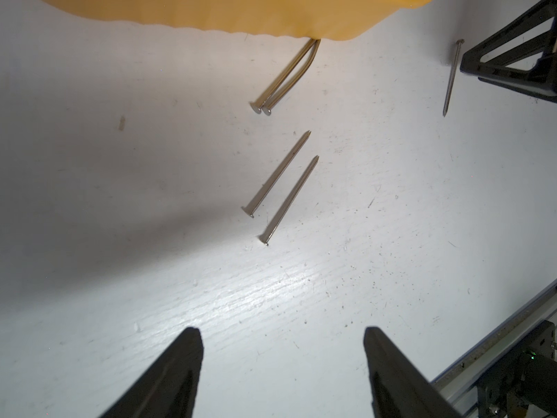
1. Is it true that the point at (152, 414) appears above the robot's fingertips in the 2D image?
No.
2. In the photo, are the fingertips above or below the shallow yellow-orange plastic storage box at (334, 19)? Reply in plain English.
In the photo, the fingertips are below the shallow yellow-orange plastic storage box at (334, 19).
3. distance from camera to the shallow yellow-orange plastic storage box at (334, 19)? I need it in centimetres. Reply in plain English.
It's 14.3 centimeters away.
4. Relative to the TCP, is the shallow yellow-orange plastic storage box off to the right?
yes
